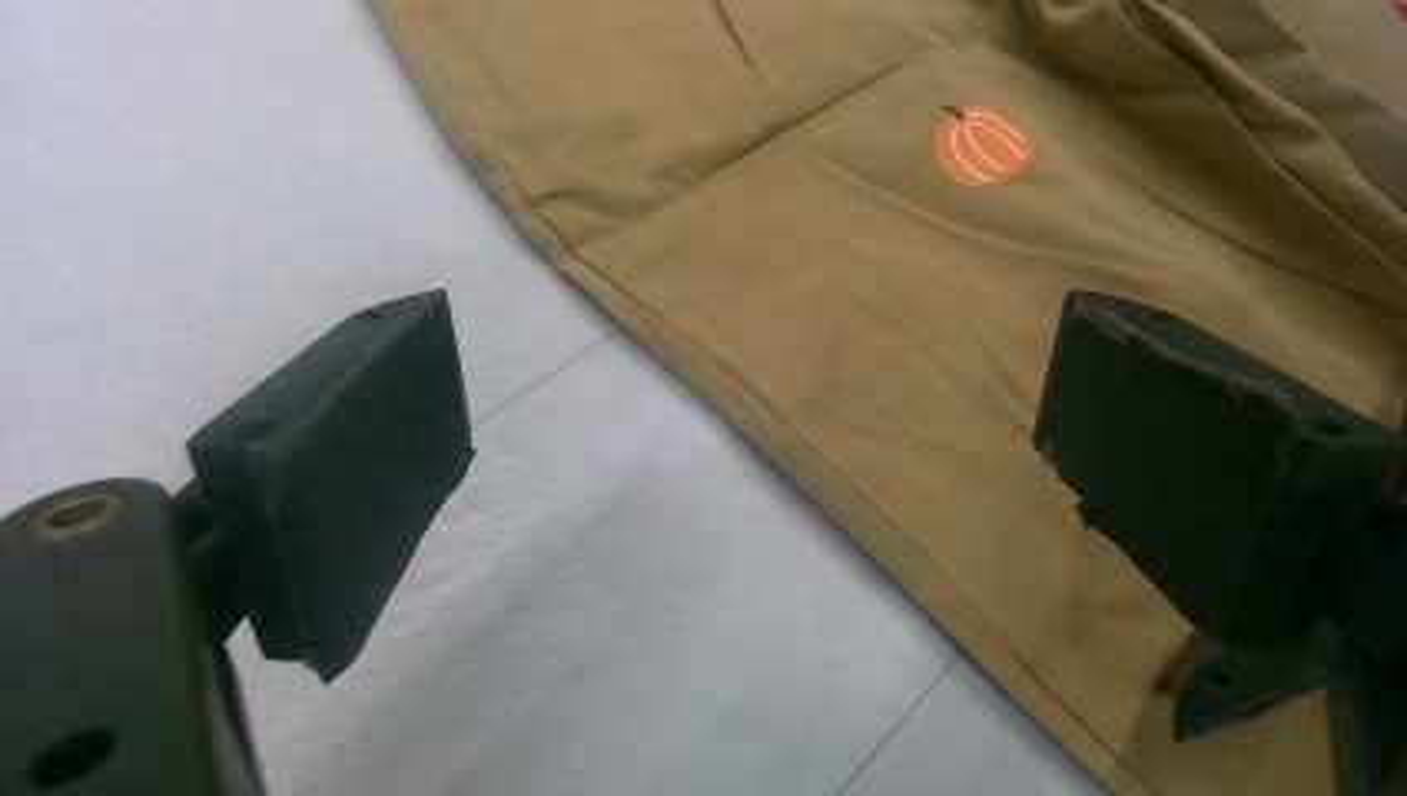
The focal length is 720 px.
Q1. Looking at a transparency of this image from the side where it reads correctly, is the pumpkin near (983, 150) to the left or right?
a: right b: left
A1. a

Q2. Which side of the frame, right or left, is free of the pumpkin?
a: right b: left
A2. b

